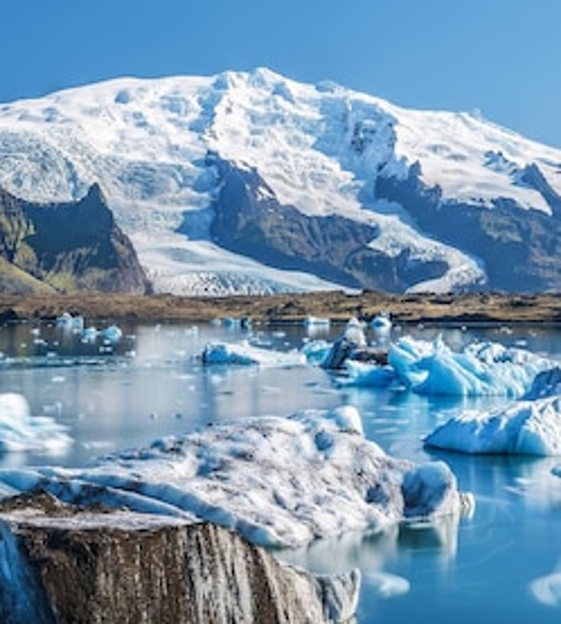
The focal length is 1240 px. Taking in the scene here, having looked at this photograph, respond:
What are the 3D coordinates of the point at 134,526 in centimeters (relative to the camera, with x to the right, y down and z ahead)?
(-124, 182, 1055)

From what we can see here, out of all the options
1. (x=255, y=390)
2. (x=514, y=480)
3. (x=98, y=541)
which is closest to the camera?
(x=98, y=541)

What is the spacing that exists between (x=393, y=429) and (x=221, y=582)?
18.9 m

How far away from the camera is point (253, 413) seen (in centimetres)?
3300

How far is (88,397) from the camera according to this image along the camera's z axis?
120 feet

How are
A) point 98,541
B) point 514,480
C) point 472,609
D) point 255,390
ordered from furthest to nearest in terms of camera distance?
point 255,390, point 514,480, point 472,609, point 98,541

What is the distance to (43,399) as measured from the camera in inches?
1399

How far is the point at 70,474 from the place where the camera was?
15.0 m

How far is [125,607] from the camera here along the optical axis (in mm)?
10261

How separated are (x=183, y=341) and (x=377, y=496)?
5910 centimetres

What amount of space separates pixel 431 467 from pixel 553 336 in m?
60.6

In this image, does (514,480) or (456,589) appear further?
(514,480)

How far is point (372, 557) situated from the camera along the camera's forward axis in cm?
1466

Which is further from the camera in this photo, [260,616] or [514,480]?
[514,480]

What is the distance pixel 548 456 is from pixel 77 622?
15.3 meters

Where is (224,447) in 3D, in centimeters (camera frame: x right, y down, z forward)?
(-71, 173, 1586)

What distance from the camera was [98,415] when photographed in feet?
103

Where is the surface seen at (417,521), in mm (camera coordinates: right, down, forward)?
(1868, 2847, 16765)

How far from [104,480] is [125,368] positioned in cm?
3615

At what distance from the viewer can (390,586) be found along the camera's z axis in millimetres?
13333

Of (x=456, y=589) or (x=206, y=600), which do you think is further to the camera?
(x=456, y=589)

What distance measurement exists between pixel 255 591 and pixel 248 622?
0.91ft

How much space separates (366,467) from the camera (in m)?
17.0
